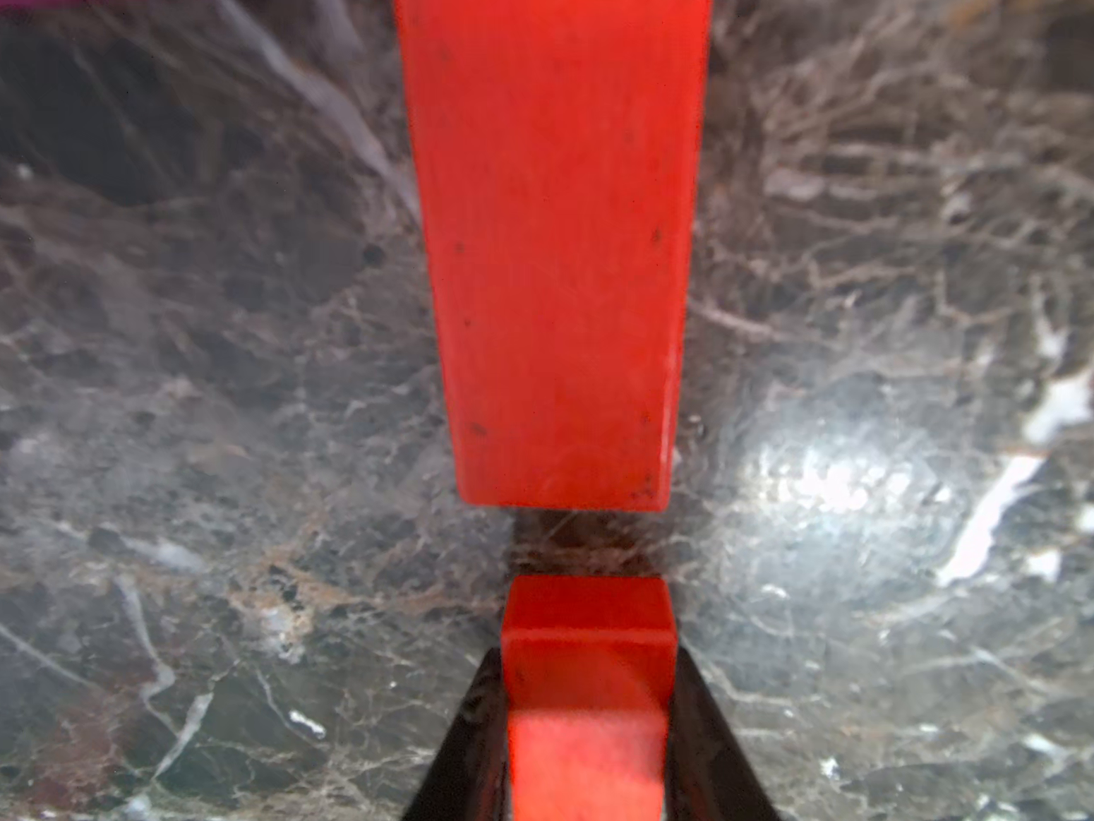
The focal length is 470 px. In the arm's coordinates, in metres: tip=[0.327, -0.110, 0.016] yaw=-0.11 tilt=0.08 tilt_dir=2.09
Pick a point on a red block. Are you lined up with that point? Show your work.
Red block: at (555, 88)
Going straight down, the gripper lands at: (588, 672)
Error right in the picture: about -0.002 m
Error up in the picture: about 0.091 m
Picture right, in the arm's axes = (cos(yaw), sin(yaw)) = (cos(-0.11), sin(-0.11)) = (0.994, -0.110)
Picture up, in the arm's axes = (-sin(yaw), cos(yaw)) = (0.110, 0.994)
Move = error right * picture right + error up * picture up = -0.002 * (0.994, -0.110) + 0.091 * (0.110, 0.994) = (0.008, 0.091) m
Goal = tip + move = (0.327, -0.110) + (0.008, 0.091) = (0.335, -0.019) m
Length of the move = sqrt(0.008^2 + 0.091^2) = 0.091 m
Lined up (within 0.02 m)? 0.091 >= 0.02, so no
